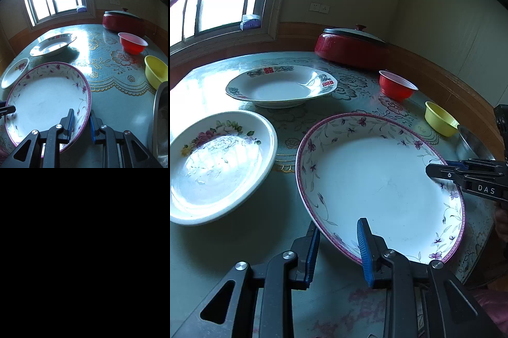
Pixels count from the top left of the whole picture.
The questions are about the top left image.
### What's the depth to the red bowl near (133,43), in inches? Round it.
7 in

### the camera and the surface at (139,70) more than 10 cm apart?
yes

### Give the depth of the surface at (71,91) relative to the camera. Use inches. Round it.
6 in

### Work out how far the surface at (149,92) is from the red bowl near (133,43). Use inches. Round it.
6 in

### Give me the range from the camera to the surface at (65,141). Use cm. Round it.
6 cm

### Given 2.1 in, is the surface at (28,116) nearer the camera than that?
no

